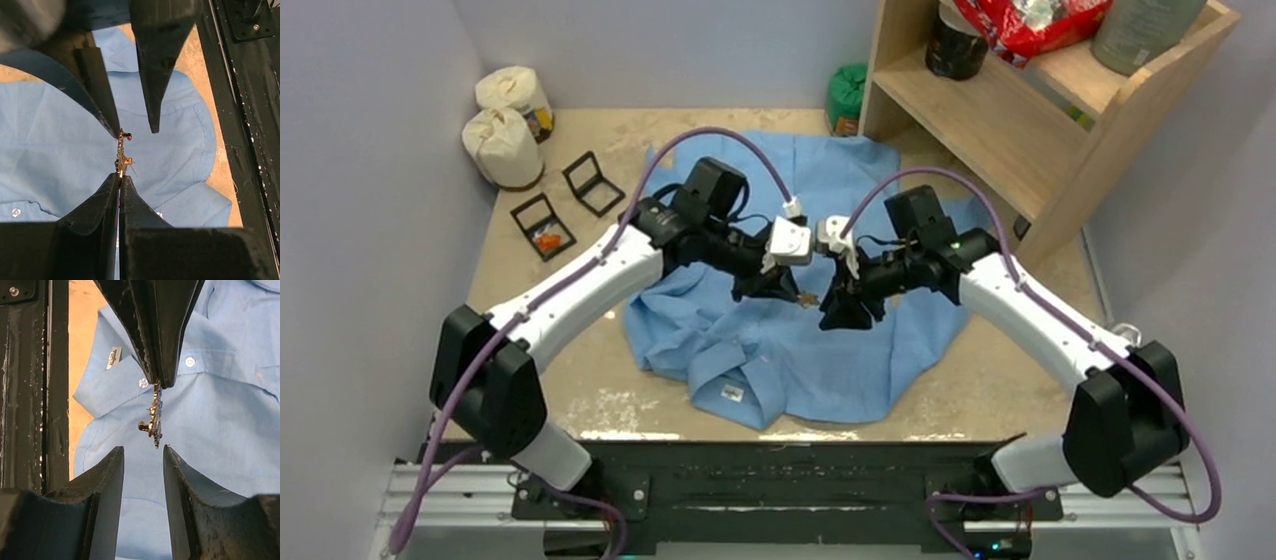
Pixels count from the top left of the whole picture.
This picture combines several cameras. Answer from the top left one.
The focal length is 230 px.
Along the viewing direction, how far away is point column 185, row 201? About 28.4 cm.
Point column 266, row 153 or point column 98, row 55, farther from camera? The farther one is point column 266, row 153.
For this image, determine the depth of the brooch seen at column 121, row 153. I'd say 15.0 cm.
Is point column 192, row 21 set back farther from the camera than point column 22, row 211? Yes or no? No.
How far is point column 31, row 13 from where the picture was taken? Approximately 7.4 cm.
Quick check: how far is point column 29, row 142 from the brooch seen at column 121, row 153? The distance is about 22.6 cm.
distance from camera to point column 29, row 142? Looks like 32.2 cm.
